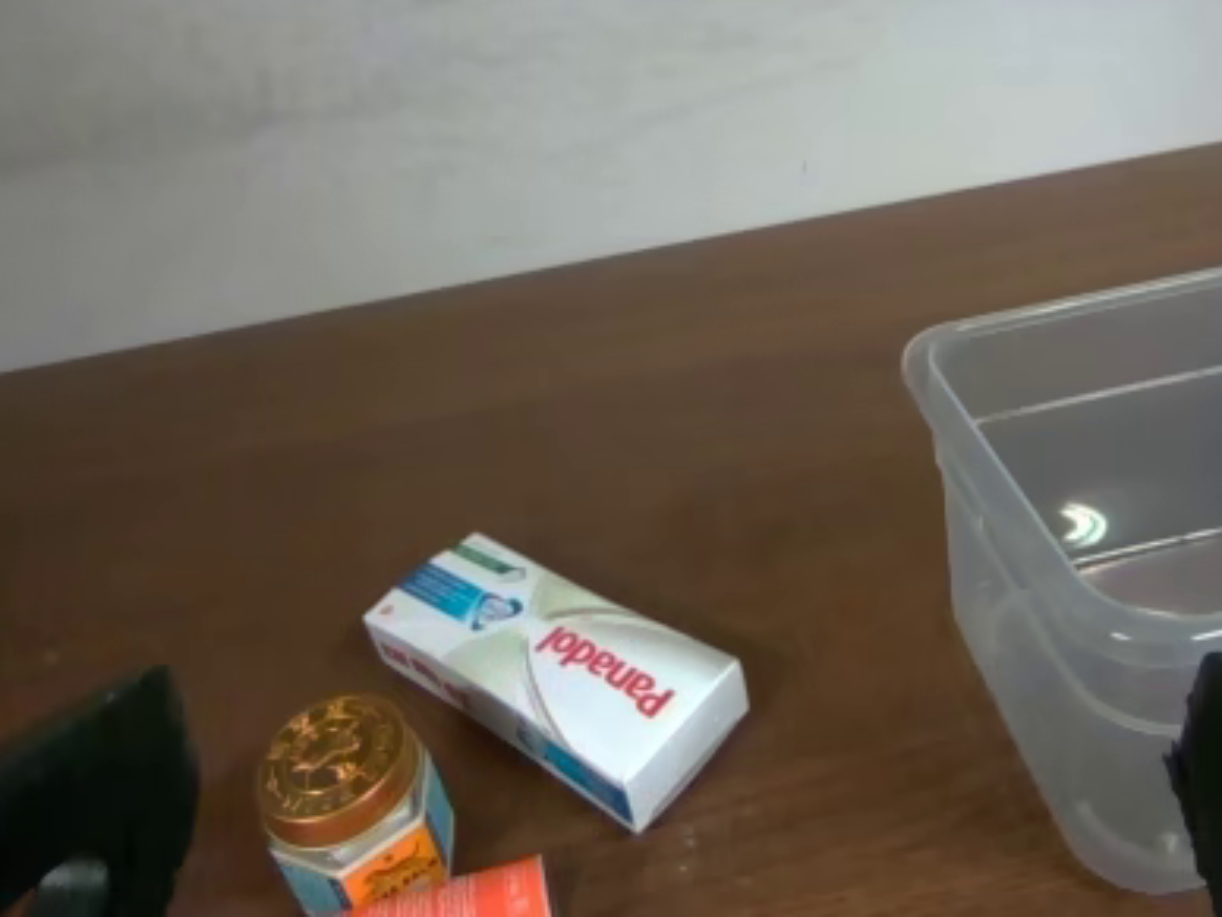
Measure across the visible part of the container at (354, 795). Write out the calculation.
Actual size ≈ 4.1 cm
Opposite edges: (266, 825), (436, 776)
Size in the image = √((436 − 266)² + (825 − 776)²) = 177 px
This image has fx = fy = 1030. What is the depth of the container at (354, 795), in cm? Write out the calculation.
Distance = focal length × actual size / size in the image = 1030 × 4.1 / 177 = 23.9 cm
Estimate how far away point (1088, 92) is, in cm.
62.1
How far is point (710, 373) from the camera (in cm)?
49.1
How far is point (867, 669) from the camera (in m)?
0.32
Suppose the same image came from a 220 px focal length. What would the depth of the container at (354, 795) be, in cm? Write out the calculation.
Distance = focal length × actual size / size in the image = 220 × 4.1 / 177 = 5.1 cm
